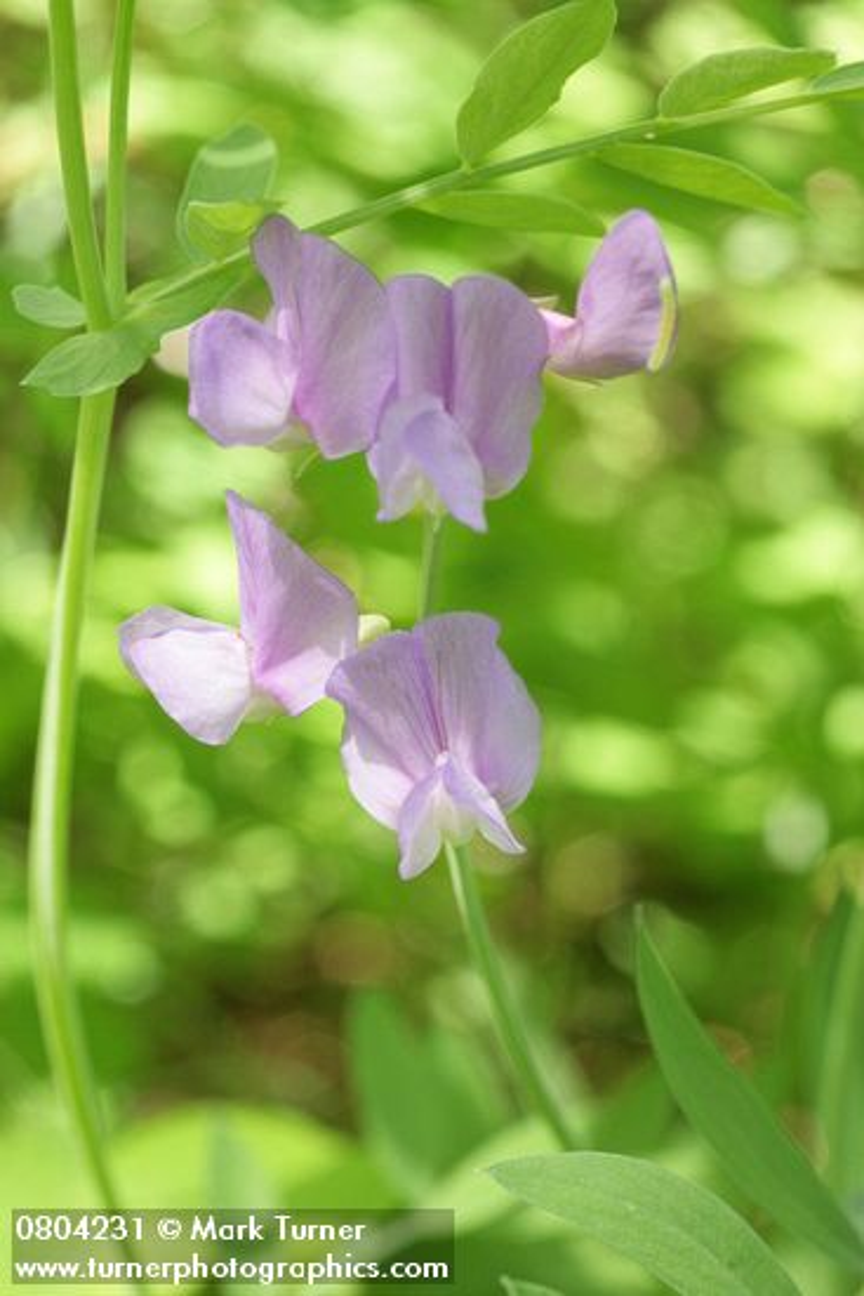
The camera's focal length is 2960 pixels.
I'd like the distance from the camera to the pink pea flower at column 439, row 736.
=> about 10.3 inches
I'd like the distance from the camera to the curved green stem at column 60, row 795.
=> about 11.3 inches
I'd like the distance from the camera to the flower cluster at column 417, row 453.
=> about 10.0 inches
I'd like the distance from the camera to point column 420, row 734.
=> about 10.3 inches
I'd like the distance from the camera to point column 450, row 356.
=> about 10.4 inches
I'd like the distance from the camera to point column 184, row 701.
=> about 10.5 inches
